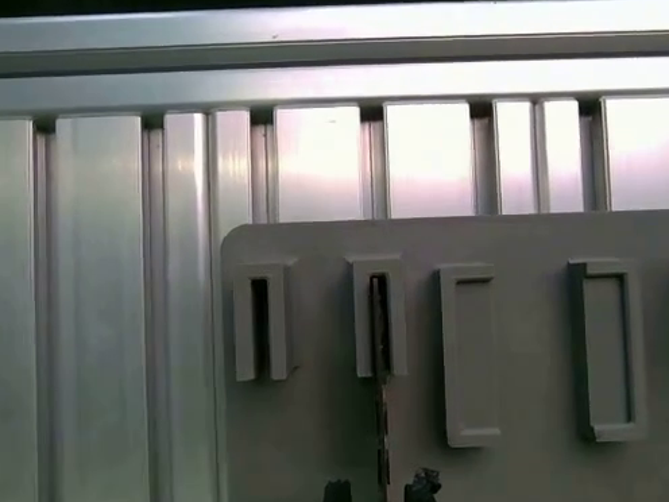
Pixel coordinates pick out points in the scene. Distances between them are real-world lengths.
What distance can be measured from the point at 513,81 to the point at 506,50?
0.012m

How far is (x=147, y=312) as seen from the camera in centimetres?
18.8

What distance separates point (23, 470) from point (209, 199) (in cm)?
11.6

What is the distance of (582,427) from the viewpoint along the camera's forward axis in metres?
0.177

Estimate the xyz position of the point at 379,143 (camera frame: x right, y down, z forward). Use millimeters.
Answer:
(16, -39, 195)

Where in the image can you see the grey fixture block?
(509, 472)

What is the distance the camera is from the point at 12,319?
0.187m

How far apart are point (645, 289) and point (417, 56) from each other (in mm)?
115

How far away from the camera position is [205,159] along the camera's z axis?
7.55 inches

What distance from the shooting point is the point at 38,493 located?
0.185 meters

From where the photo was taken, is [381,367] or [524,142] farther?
[524,142]

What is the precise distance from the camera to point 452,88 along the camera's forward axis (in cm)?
19.4

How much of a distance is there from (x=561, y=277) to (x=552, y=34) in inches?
3.48

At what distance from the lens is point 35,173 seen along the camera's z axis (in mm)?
190

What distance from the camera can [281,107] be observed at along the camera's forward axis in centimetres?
19.2

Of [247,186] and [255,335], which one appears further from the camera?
[247,186]

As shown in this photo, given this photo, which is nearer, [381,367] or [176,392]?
[381,367]

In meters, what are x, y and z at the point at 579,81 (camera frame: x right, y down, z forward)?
(0.089, -0.061, 0.195)
